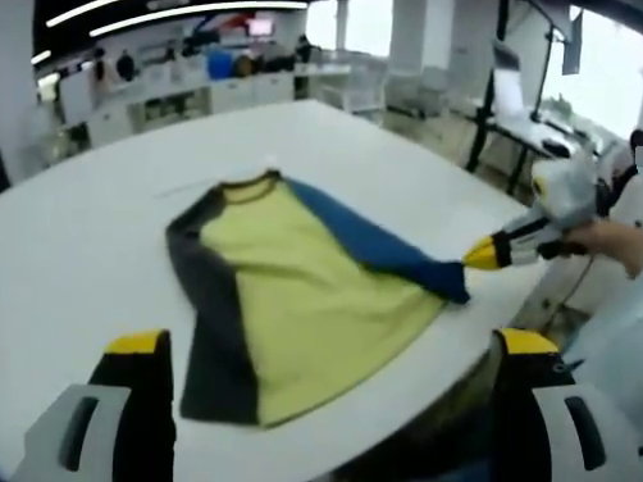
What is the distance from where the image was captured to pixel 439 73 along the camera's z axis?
315.8 centimetres

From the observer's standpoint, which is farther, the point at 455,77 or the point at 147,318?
the point at 455,77

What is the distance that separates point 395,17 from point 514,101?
13.353ft

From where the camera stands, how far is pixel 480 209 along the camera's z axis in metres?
0.506

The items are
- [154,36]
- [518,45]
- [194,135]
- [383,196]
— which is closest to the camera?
[383,196]

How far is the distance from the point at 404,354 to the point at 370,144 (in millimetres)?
632

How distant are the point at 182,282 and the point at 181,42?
7.477 meters

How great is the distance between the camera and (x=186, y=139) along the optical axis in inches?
31.02

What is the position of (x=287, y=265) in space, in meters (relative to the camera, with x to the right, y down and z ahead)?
(-0.046, 0.034, 0.366)

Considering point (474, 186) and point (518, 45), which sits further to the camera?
point (518, 45)

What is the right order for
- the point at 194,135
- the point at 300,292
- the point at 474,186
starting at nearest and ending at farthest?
the point at 300,292
the point at 474,186
the point at 194,135

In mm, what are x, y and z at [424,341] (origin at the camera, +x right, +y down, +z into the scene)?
(121, 121, 292)

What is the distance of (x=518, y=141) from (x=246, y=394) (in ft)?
2.528

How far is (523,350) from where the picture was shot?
0.245 ft

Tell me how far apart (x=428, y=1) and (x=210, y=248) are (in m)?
4.444

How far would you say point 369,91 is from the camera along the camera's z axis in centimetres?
220.8

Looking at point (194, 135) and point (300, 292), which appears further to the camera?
point (194, 135)

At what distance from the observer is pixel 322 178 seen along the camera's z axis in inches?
22.79

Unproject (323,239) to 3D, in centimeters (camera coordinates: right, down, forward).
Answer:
(0.3, -0.3, 42.1)

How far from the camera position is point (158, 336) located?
0.282 feet

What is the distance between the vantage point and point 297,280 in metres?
0.362

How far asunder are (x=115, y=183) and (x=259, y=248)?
1.667ft

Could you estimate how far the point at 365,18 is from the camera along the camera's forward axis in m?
4.546
